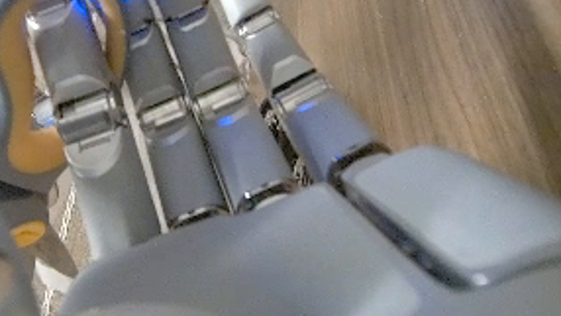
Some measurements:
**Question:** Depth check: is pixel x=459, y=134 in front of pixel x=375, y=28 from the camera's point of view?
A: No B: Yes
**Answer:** B

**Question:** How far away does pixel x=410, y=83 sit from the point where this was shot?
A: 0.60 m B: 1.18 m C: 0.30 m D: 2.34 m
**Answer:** C

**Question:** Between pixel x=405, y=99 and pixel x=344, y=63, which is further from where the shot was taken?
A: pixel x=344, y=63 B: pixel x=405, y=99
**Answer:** A

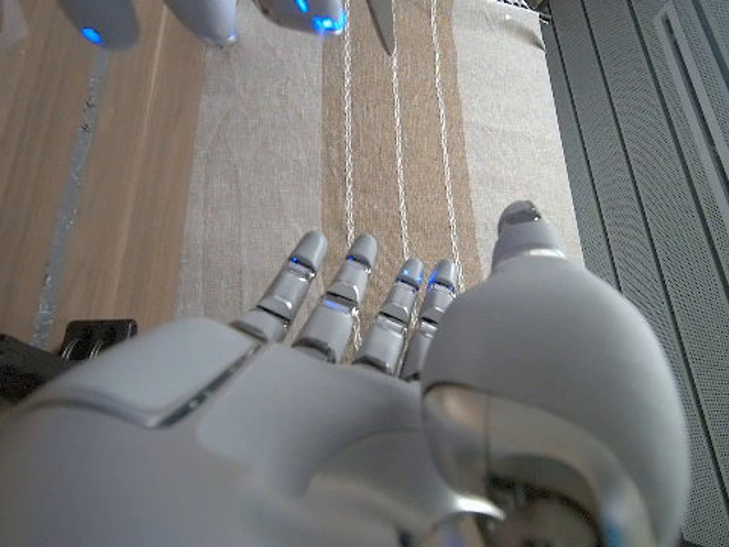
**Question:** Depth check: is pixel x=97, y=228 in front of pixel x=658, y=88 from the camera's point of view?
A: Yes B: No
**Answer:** A

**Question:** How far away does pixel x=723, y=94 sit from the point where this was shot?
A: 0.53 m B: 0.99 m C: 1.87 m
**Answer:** B

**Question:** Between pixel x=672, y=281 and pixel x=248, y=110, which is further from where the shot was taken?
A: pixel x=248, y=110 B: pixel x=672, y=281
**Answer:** B

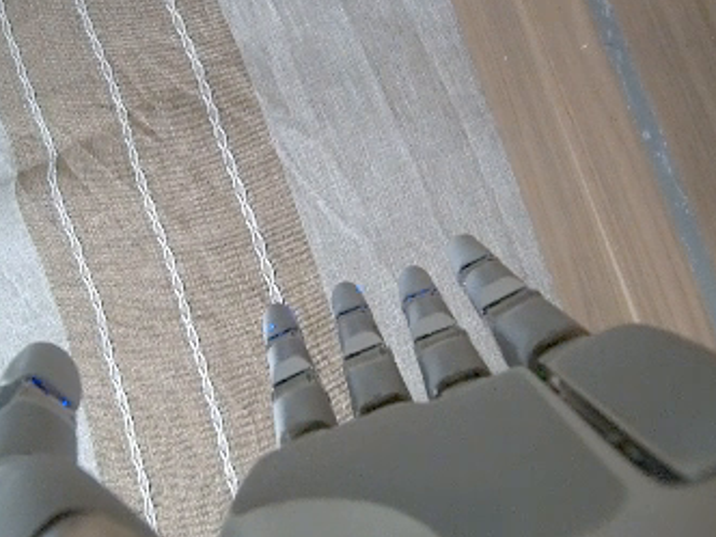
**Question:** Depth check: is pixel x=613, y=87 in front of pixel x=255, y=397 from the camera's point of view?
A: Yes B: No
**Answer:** A

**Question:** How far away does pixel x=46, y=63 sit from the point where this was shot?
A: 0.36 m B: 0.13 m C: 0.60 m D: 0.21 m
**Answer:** C

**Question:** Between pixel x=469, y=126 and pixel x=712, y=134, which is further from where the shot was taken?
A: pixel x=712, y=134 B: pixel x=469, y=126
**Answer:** B

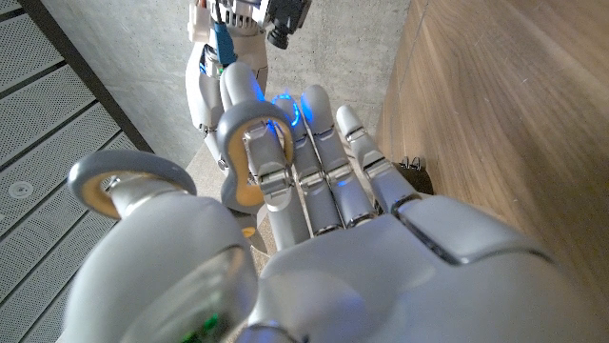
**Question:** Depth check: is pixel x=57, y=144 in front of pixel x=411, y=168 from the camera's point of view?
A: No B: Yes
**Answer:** A

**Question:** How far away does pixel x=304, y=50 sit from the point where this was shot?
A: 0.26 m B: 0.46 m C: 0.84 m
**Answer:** C

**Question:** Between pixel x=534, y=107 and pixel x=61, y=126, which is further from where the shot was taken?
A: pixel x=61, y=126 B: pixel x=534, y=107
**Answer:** A

